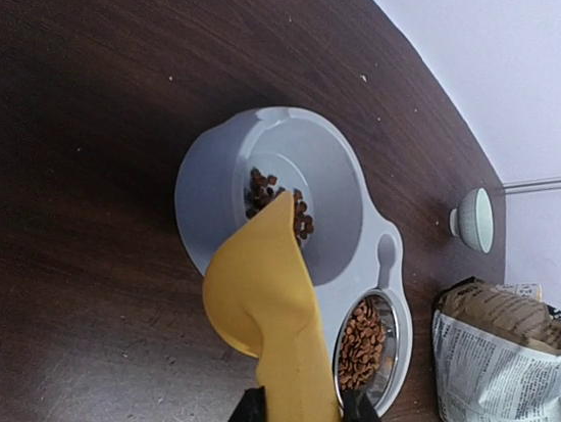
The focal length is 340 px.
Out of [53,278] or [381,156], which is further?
[381,156]

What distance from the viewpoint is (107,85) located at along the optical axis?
0.661 ft

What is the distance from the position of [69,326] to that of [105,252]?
2.00 inches

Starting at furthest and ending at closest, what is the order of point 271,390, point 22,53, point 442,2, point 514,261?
point 514,261, point 442,2, point 22,53, point 271,390

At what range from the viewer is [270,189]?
279 mm

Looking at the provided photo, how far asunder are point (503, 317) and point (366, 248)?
26.0cm

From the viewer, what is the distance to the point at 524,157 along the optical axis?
0.76 metres

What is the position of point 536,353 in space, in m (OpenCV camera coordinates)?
(0.297, 0.163, 0.298)

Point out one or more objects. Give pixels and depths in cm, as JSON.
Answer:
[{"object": "grey double feeder", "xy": [205, 177], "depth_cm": 21.4}, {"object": "yellow scoop", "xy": [266, 290], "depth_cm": 12.2}]

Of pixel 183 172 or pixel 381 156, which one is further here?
pixel 381 156

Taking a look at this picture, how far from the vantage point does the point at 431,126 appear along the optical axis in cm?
53.2

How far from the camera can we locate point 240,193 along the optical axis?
0.20m

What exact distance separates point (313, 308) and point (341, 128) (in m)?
0.28

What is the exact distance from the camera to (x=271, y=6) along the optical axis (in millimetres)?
309

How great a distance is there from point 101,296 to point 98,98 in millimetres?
126

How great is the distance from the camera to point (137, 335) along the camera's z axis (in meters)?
0.20

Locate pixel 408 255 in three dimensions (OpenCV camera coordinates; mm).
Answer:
(169, 59, 429)

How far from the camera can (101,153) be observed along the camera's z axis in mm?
196
